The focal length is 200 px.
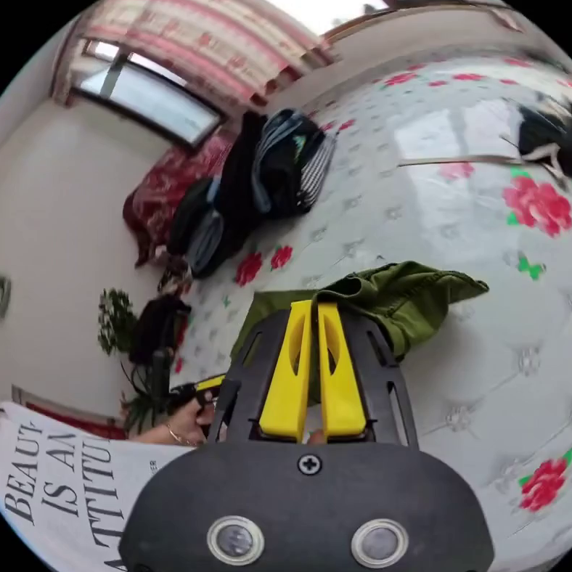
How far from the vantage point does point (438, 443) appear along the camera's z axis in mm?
182

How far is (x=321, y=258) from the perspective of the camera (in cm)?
51.9

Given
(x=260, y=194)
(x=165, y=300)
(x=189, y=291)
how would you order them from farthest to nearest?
(x=189, y=291) → (x=165, y=300) → (x=260, y=194)

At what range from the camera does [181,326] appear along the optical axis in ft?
3.362

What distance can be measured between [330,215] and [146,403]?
6.633ft

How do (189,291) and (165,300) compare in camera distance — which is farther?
(189,291)

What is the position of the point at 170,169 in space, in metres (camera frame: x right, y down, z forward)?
(-0.985, -1.002, 1.447)

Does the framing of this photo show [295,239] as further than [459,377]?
Yes

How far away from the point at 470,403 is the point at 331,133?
38.66 inches

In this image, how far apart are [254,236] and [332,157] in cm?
45.8

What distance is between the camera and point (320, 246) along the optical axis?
0.542m

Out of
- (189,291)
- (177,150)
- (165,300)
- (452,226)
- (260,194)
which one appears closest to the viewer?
(452,226)

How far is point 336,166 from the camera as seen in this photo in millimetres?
667

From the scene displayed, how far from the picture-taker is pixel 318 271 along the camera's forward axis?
0.508 m

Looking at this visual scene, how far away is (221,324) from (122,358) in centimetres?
147.5

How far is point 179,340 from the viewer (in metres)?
1.004

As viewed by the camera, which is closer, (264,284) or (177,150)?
(264,284)

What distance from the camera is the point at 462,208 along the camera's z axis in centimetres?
29.9

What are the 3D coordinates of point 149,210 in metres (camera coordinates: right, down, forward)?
(-1.072, -0.610, 1.354)

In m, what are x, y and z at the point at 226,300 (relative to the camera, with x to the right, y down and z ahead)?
(-0.241, 0.054, 0.799)

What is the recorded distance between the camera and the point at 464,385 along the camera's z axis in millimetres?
196

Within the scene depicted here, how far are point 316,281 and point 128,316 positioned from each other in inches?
52.51

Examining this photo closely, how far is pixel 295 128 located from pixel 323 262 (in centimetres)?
46.3
